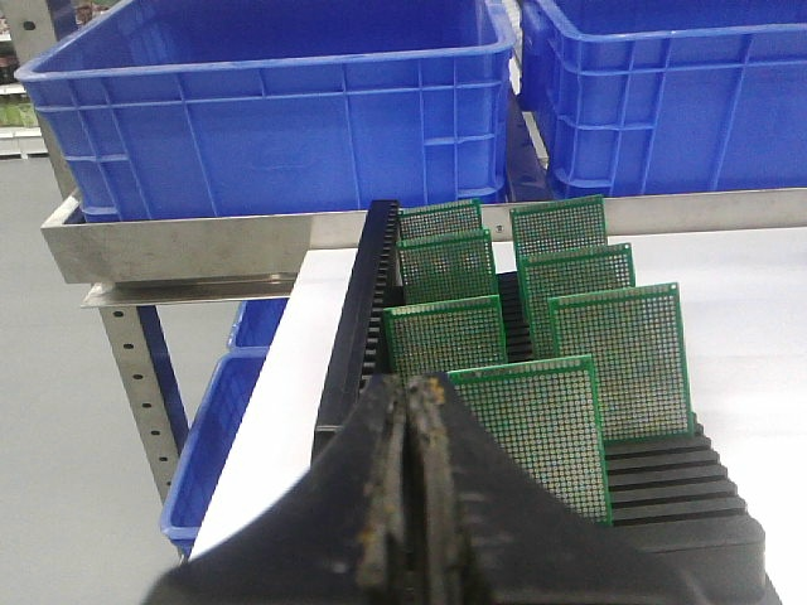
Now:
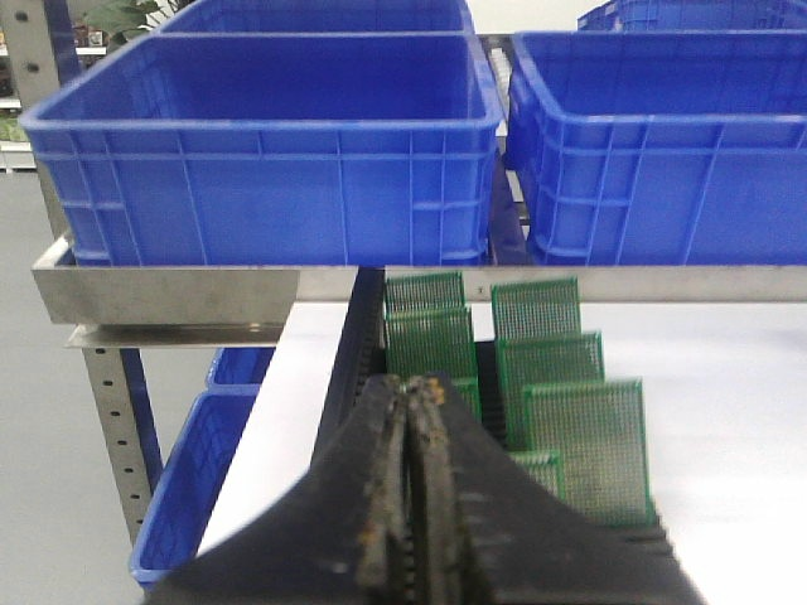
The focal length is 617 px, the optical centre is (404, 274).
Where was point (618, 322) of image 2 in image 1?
[646, 251]
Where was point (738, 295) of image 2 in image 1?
[771, 221]
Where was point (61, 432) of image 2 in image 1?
[90, 407]
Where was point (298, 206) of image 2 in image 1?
[306, 148]
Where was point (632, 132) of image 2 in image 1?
[654, 49]
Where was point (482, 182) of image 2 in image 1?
[496, 113]
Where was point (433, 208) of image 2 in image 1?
[446, 143]
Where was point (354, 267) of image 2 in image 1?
[368, 211]
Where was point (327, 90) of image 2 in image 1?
[331, 36]
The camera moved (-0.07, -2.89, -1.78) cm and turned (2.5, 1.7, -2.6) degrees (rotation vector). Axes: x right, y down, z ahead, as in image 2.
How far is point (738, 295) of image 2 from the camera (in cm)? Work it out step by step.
Same point in image 1: (771, 221)
Lens distortion: small
Corrected for the turn = (771, 221) rotated by (-2.5, -1.7, 2.6) degrees = (747, 265)
Shift in y = 265 − 295 = -30 px
Pixels from centre = 265 − 274 = -9 px
Depth = (focal length × move down − pixels from centre × move ahead) / shift = (617 × (-2.89) − (-9) × (-1.78)) / (-30) = (-1783.13 − 16.02) / (-30) = -1799.15 / (-30) = 60.0 cm
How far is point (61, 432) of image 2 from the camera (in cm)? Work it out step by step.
Same point in image 1: (90, 407)
Lens distortion: small
Corrected for the turn = (90, 407) rotated by (-2.5, -1.7, 2.6) degrees = (57, 423)
Shift in y = 423 − 432 = -9 px, too small to triangulate
Estimated depth ≈ 159.0 cm
